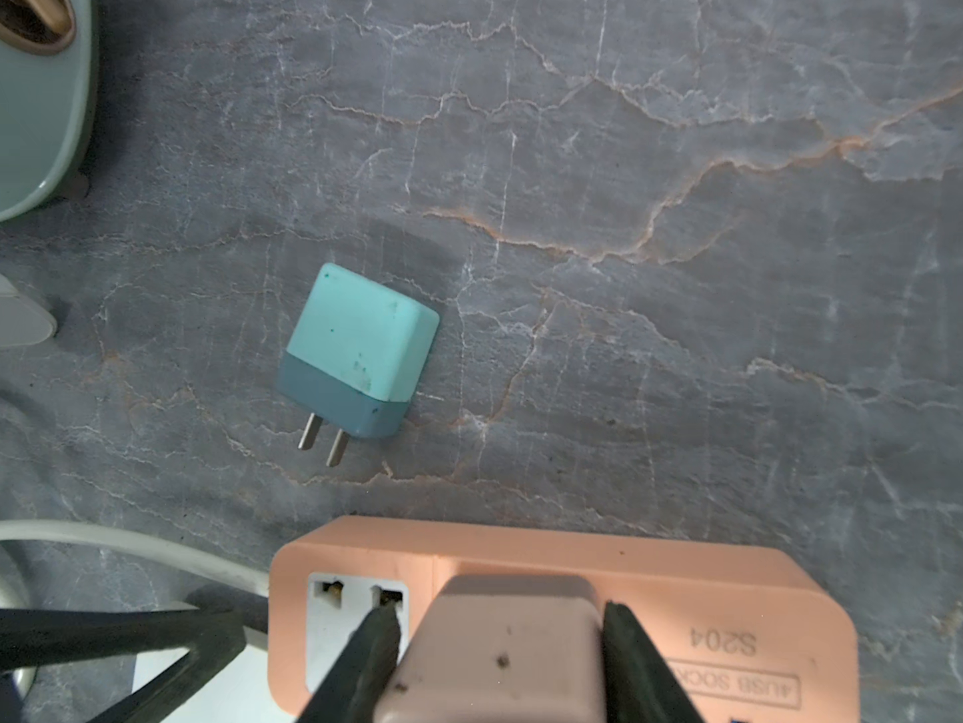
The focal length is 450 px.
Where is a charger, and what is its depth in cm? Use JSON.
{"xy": [494, 675], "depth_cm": 7.8}
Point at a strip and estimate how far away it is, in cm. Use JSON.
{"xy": [702, 584], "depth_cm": 11.0}
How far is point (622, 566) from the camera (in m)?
0.119
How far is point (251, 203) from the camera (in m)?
0.193
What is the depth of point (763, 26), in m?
0.142
